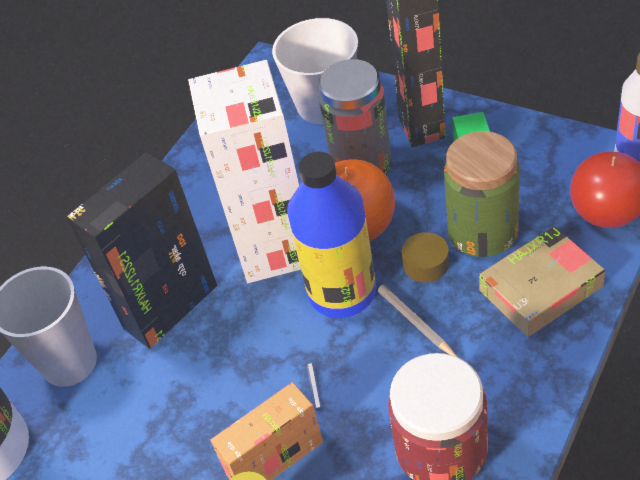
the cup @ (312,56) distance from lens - 112 cm
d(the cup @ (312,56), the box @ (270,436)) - 48 cm
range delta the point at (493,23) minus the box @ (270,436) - 132 cm
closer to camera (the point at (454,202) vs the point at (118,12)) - the point at (454,202)
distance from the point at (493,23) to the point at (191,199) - 124 cm
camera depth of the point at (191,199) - 106 cm
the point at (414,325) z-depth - 92 cm
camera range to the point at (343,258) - 87 cm
